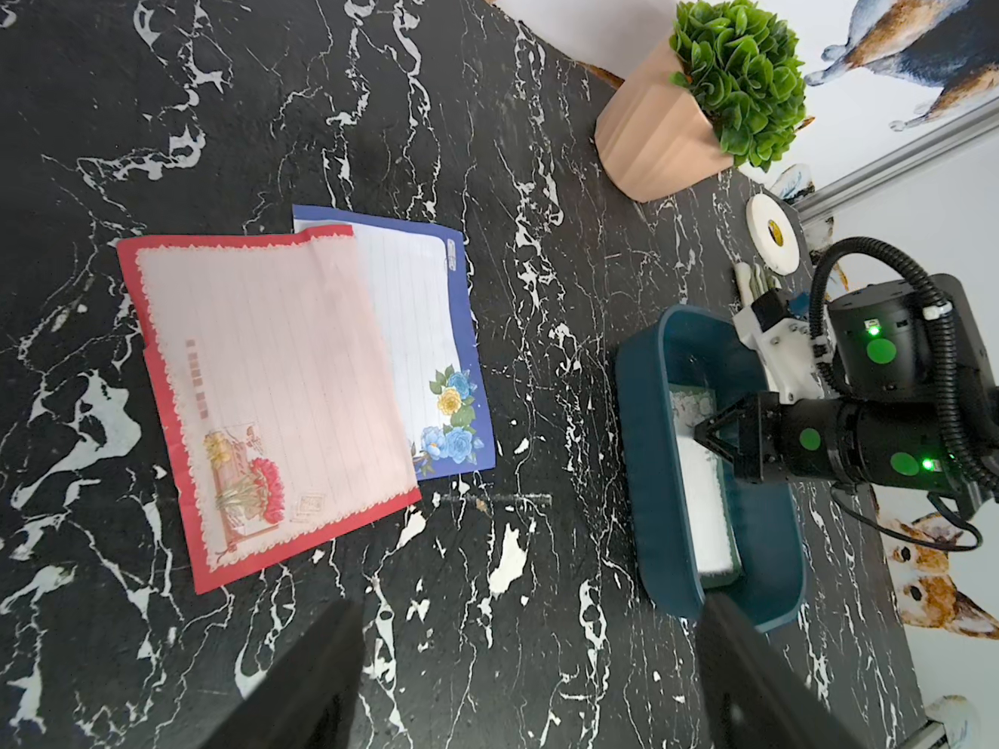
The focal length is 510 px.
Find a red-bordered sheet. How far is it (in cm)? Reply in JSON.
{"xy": [265, 353], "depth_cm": 27.2}
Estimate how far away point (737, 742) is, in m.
0.082
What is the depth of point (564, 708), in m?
0.331
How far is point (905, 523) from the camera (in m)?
0.725
